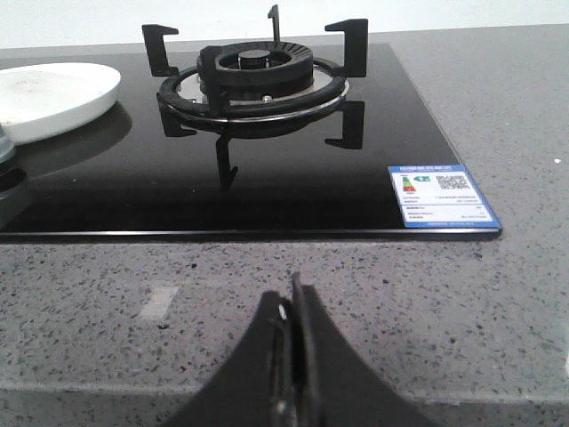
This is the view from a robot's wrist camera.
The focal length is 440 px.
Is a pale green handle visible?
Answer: No
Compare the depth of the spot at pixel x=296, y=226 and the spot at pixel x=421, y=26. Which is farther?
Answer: The spot at pixel x=421, y=26
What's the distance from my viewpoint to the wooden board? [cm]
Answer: No wooden board visible
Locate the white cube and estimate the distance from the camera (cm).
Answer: No white cube visible
